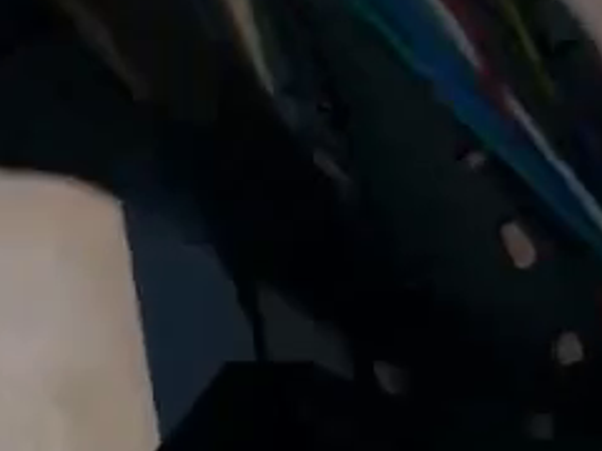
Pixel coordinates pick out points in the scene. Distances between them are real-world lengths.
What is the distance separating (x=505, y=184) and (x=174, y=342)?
0.08 metres

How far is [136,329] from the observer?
20.3 centimetres

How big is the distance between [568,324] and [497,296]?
0.47 inches

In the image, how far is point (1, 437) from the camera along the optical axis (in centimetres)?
21.4

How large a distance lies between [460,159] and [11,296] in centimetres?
15.1

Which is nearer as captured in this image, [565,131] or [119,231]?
[565,131]

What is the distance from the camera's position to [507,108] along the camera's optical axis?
15.7 centimetres

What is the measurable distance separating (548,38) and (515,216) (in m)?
0.04

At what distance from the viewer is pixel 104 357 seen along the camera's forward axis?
205 millimetres

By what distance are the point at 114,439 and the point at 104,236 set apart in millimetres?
64

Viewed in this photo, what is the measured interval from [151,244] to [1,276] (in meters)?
0.08

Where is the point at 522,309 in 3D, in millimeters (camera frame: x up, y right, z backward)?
(-14, 36, -138)

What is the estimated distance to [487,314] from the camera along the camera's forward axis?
5.47 inches

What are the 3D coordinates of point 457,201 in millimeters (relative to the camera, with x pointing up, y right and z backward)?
(4, 28, -151)

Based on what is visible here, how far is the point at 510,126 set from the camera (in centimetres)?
15.5

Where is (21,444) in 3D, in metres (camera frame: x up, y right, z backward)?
(-0.059, -0.075, -0.207)

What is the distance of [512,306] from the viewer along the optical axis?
5.46 inches

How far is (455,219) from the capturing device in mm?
150

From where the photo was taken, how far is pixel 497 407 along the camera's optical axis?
5.14 inches
